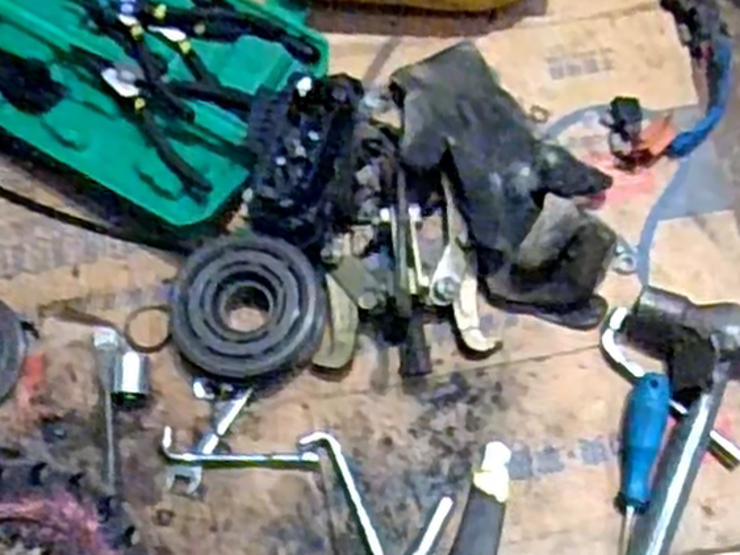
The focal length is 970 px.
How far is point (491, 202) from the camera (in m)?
0.702
